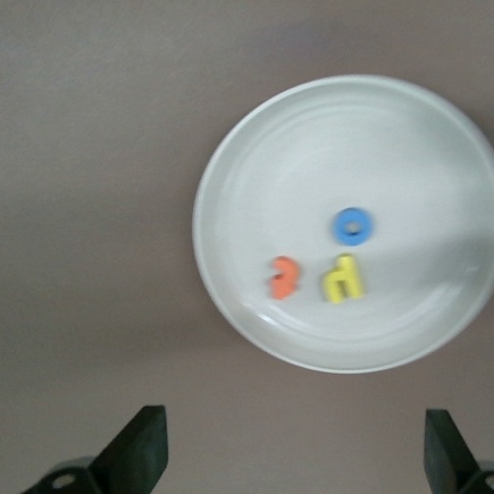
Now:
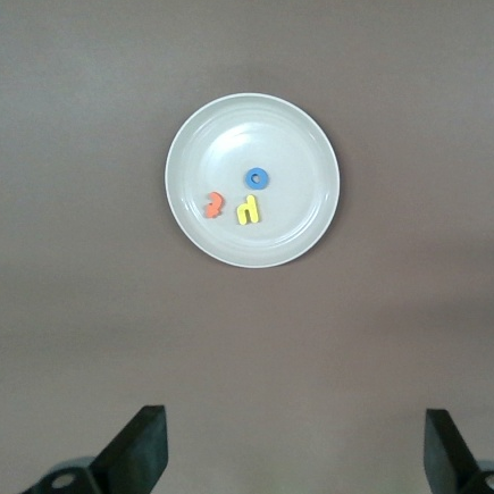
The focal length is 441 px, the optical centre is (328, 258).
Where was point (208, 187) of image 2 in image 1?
[271, 248]
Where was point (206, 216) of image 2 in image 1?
[271, 296]
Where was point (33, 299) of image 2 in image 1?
[36, 433]
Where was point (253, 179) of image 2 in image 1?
[348, 229]
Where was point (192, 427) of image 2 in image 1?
out of view
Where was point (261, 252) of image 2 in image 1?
[371, 343]
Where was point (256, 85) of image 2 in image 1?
[335, 57]
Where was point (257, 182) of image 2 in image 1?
[354, 232]
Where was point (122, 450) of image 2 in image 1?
on the gripper
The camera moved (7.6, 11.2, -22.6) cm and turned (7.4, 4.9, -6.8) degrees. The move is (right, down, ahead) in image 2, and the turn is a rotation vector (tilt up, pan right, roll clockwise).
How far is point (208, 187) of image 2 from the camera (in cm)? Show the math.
Match in image 1: (271, 248)
Lens distortion: small
Without the rotation = (271, 248) rotated by (-7.4, -4.9, 6.8) degrees = (230, 296)
Parallax in y = 296 - 187 = 109 px
Pixels from centre = 296 - 258 = 38 px
Depth = (focal length * move down - pixels from centre * move ahead) / parallax = (441 * 11.2 - 38 * (-22.6)) / 109 = (4939.2 - (-858.8)) / 109 = 5798 / 109 = 53.2 cm
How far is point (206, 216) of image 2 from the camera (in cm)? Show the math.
Match in image 1: (271, 296)
Lens distortion: small
Without the rotation = (271, 296) rotated by (-7.4, -4.9, 6.8) degrees = (223, 346)
Parallax in y = 346 - 216 = 130 px
Pixels from centre = 346 - 258 = 88 px
Depth = (focal length * move down - pixels from centre * move ahead) / parallax = (441 * 11.2 - 88 * (-22.6)) / 130 = (4939.2 - (-1988.8)) / 130 = 6928 / 130 = 53.3 cm
